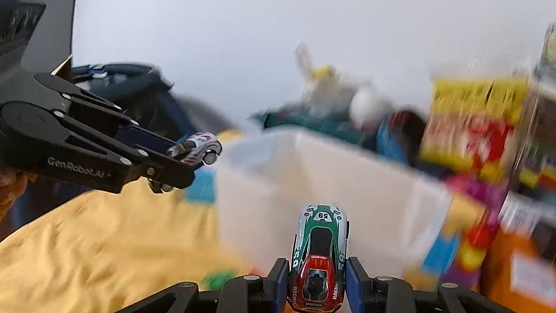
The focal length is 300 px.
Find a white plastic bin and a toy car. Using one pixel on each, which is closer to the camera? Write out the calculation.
White plastic bin: pixel (388, 227), depth ~ 41.8 cm
Toy car: pixel (316, 277), depth ~ 13.0 cm
Compare the depths: 13.0 < 41.8
Closer to the camera: toy car
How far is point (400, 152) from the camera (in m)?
0.61
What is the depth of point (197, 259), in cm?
36.6
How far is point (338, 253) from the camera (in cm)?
13.9
